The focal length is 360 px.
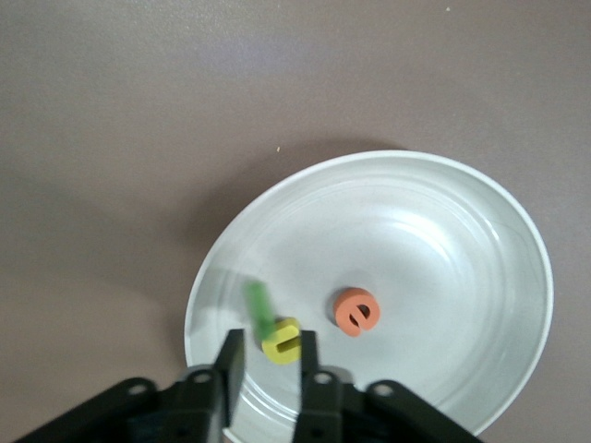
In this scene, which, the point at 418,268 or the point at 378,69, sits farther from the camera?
the point at 418,268

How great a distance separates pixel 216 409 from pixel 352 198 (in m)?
0.12

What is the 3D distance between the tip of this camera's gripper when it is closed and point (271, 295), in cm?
4.0

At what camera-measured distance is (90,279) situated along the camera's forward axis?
194 millimetres

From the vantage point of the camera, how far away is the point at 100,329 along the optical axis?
20.3 centimetres

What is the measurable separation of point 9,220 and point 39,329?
6.4 cm

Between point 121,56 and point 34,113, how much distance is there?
5.0cm

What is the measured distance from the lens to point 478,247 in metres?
0.20

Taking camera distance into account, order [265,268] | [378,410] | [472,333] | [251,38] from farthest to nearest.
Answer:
[472,333], [265,268], [251,38], [378,410]

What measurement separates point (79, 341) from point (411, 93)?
228 millimetres

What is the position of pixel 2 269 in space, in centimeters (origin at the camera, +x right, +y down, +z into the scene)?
(-15.7, 2.4, 18.8)

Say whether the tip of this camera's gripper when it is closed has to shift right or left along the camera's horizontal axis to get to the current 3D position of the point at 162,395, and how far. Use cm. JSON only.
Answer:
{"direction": "left", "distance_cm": 3.3}

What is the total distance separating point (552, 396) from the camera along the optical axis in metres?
0.25

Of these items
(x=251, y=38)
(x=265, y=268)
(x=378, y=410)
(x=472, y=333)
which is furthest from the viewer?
(x=472, y=333)

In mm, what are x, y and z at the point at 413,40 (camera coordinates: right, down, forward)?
(57, -90, 175)

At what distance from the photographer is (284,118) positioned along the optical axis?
17.9cm

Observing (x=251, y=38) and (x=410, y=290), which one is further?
(x=410, y=290)

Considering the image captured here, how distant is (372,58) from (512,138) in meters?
0.09

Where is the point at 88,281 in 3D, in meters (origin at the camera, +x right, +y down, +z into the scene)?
(-0.115, 0.032, 0.194)

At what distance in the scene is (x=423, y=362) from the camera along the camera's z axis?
221mm

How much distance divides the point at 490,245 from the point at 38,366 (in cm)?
26.6

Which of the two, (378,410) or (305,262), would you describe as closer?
(378,410)

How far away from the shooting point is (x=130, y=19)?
162mm

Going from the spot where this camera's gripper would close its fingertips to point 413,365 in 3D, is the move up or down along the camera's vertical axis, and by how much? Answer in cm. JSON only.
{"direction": "down", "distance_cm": 2.9}

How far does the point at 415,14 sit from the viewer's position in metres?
0.17

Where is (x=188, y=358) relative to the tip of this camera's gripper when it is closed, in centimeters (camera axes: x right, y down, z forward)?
(-4.4, 0.8, 1.5)

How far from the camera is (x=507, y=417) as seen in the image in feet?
0.81
